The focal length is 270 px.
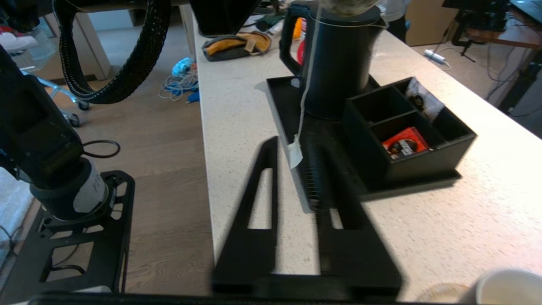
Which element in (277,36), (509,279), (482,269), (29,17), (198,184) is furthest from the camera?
(198,184)

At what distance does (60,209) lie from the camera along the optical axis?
1.351ft

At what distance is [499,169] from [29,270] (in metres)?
0.749

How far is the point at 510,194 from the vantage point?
0.416m

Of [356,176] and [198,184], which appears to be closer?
[356,176]

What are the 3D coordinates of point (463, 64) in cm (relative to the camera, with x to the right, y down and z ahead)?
(160.6, -75.0, 231.4)

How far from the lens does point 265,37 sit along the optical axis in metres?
0.784

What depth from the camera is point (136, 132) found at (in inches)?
73.74

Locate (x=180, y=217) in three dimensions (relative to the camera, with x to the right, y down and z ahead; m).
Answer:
(-0.466, 0.320, 1.364)

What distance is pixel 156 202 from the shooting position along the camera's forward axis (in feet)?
4.723

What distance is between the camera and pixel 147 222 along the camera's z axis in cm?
135.9

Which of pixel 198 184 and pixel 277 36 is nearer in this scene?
pixel 277 36

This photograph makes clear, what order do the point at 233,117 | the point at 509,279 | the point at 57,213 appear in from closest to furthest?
the point at 509,279
the point at 57,213
the point at 233,117

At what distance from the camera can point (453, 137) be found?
0.400 meters

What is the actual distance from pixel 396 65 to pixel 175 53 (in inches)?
98.03

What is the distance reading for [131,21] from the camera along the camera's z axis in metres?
3.262

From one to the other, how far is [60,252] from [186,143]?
1.360 metres

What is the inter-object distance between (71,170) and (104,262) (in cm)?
14.4

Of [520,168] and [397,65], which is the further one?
[397,65]

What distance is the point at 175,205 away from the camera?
1417mm

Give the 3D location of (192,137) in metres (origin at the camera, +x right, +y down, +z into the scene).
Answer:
(-0.535, -0.105, 1.798)

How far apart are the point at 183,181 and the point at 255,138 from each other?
112.7cm

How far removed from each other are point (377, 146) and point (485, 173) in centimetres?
19.9
